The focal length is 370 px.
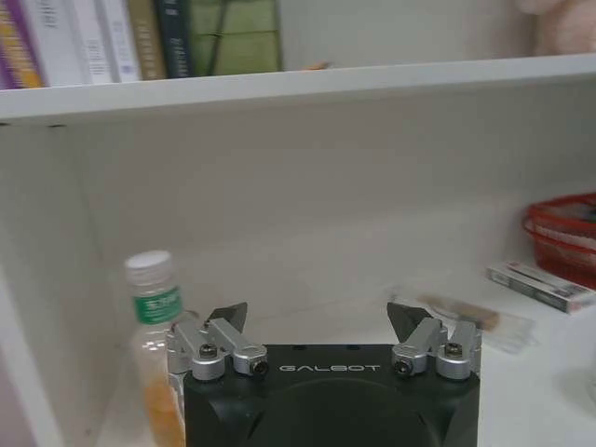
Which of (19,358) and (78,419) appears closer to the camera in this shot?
(19,358)

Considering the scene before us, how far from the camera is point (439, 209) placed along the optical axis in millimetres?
643

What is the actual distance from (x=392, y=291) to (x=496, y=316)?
0.546 feet

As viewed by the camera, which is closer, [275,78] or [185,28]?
[275,78]

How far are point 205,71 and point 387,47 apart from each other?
308 mm

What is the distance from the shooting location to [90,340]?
0.421 m

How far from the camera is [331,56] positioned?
20.82 inches

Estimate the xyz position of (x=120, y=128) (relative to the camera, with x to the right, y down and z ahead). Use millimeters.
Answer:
(-233, -131, 477)

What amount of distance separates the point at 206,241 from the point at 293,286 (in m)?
0.161

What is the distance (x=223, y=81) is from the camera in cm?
26.9

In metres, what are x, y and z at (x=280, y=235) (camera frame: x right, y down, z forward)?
(-0.029, 0.010, 0.576)

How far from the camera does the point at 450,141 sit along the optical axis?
0.613 m

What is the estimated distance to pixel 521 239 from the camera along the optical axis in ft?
2.323

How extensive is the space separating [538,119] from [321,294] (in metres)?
0.498

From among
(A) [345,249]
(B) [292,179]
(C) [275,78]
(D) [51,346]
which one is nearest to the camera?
(C) [275,78]

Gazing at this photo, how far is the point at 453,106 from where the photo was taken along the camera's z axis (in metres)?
0.598

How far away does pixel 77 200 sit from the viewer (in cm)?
46.1

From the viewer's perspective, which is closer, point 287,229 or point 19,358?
point 19,358

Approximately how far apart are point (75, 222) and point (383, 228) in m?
0.450

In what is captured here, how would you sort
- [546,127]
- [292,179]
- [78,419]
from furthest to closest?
[546,127] → [292,179] → [78,419]

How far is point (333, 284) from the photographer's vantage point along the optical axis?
0.625 meters

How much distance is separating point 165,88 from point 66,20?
11.6cm

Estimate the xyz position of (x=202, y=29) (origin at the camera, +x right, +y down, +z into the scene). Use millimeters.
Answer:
(-97, -200, 366)
